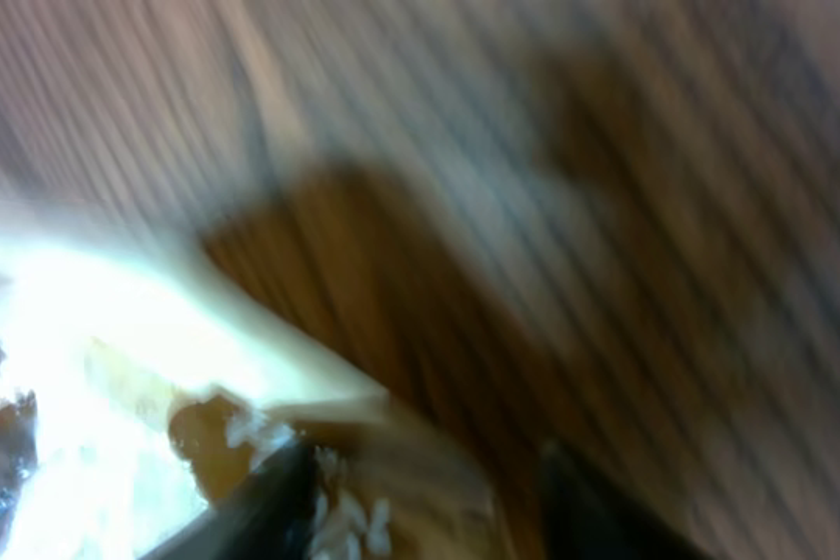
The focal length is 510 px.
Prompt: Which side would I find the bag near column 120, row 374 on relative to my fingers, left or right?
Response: left

